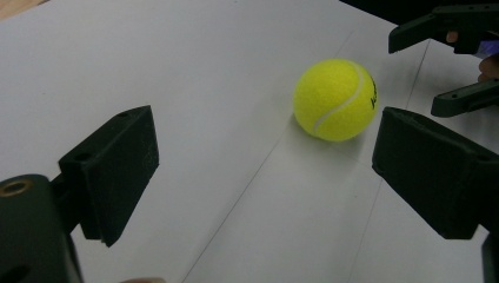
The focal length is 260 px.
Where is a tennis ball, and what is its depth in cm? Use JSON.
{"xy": [334, 101], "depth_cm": 18.3}
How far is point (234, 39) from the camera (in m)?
0.291
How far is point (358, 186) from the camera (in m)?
0.210
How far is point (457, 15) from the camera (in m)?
0.227
